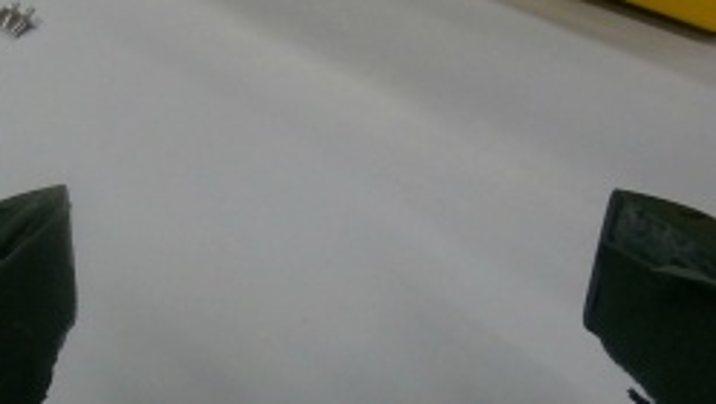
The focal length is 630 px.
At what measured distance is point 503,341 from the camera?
0.602 feet

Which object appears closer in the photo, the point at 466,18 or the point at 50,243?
the point at 50,243

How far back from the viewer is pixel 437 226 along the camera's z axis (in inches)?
8.29

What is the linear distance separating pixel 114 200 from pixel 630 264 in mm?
162

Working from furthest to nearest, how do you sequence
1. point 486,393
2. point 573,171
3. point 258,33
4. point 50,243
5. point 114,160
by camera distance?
point 258,33
point 573,171
point 114,160
point 486,393
point 50,243

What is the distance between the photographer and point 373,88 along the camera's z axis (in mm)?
258

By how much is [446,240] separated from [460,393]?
0.052 meters

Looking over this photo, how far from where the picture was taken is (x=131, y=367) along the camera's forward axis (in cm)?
16.3

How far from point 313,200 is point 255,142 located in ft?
0.114

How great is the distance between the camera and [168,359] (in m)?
0.166

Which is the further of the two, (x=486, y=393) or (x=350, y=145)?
(x=350, y=145)

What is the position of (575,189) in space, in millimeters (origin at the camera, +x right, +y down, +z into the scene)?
(74, -5, 230)

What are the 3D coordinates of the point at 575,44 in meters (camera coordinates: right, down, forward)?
(0.096, -0.071, 0.296)

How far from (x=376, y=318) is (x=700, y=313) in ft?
0.361

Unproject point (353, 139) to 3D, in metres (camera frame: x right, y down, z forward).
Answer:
(-0.002, -0.023, 0.235)

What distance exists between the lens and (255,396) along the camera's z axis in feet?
0.531

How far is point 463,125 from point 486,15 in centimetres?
8.5

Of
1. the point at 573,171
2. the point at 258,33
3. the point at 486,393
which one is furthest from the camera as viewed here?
the point at 258,33

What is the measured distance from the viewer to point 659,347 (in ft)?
0.287

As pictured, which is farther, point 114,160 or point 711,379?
point 114,160

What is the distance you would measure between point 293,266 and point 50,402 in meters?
0.078

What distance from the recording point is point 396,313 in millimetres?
186

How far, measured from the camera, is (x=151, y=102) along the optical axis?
0.237 m
